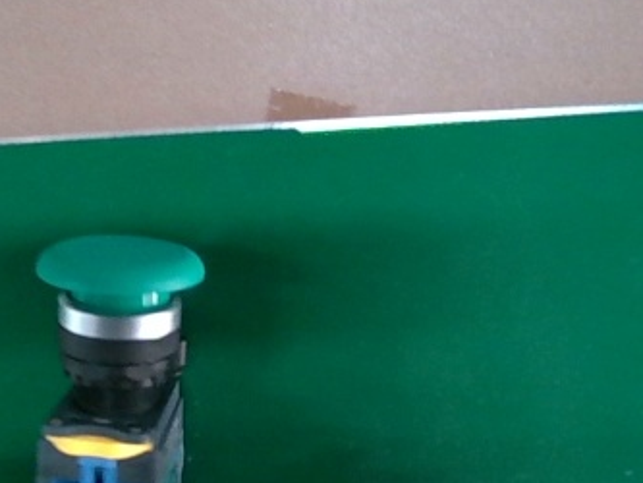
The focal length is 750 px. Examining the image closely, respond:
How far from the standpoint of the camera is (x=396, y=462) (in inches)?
7.82

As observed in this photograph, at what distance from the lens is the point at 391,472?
0.199 meters

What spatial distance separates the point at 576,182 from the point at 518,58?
0.080m

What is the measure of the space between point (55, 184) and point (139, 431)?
0.071 metres

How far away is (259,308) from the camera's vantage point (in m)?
0.192

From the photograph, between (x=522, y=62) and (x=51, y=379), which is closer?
(x=51, y=379)

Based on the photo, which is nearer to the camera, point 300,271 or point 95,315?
point 95,315

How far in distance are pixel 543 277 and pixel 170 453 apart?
0.102 metres

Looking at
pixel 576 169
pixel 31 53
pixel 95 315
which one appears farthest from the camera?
pixel 31 53

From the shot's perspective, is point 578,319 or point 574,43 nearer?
point 578,319

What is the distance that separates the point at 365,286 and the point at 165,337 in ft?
0.185

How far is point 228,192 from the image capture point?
0.615 feet

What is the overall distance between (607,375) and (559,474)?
2.9 centimetres

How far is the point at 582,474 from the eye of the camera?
0.656 ft

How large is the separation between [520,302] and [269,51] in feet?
0.396

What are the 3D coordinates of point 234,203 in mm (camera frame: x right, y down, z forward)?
(-22, -9, 188)

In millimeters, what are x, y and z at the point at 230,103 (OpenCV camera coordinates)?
(-31, -47, 255)

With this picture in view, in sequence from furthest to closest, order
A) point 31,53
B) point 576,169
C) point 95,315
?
point 31,53 → point 576,169 → point 95,315

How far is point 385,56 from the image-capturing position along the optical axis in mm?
254

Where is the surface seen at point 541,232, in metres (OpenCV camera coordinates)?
(0.055, -0.002, 0.191)

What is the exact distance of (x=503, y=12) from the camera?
0.253 metres

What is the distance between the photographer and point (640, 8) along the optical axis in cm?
25.3

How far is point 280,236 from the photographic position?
18.9cm
